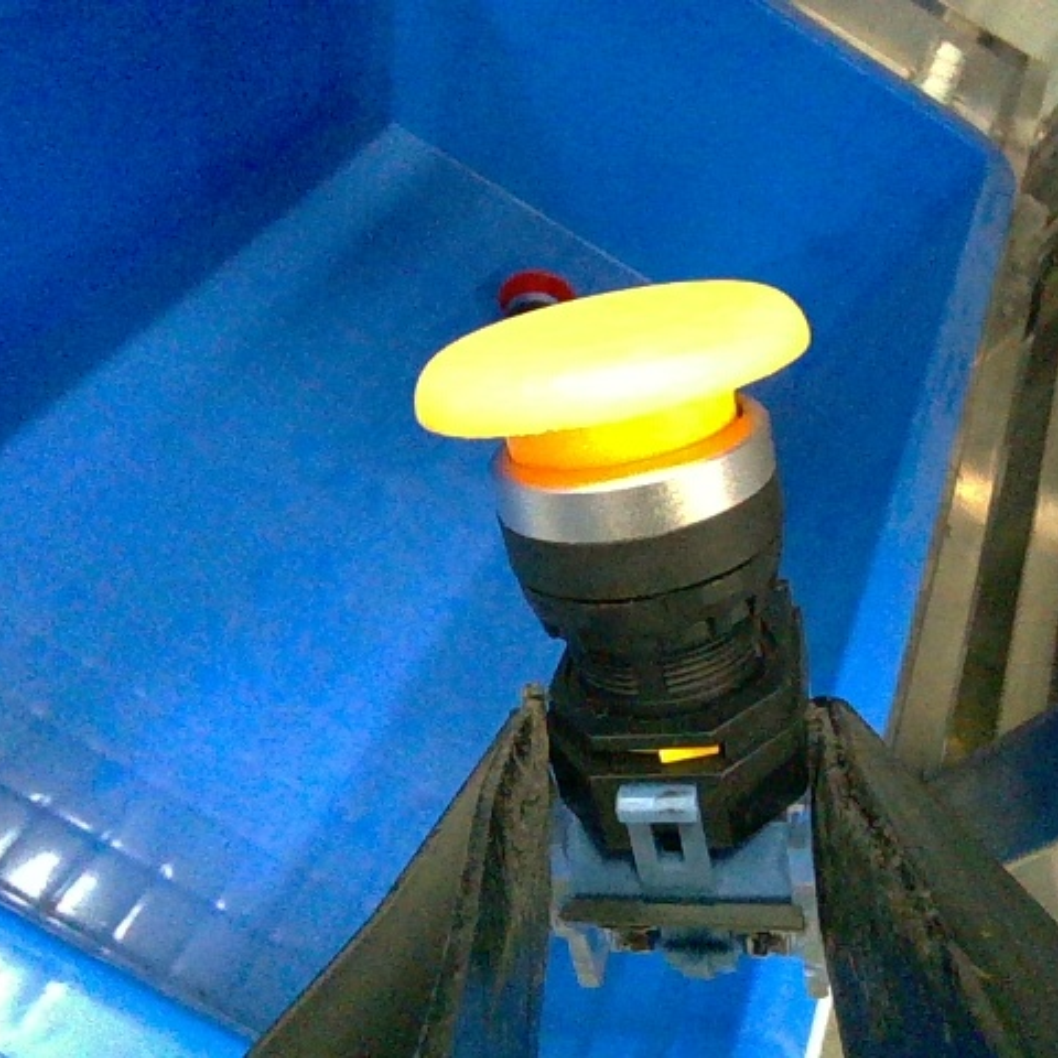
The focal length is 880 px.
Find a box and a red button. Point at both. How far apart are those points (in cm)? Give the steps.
Box: pixel (239, 554), depth ≈ 36.0 cm
Red button: pixel (534, 289), depth ≈ 47.1 cm
Offset in the image plane ≈ 17.9 cm
Depth offset = 47.1 - 36.0 = 11.1 cm
Total distance = √(offset in the image plane² + depth offset²) = √(17.9² + 11.1²) = 21.1 cm
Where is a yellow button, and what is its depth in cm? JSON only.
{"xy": [622, 375], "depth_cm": 7.8}
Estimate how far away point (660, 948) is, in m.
0.10
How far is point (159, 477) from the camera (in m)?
0.36
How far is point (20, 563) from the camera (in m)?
0.33
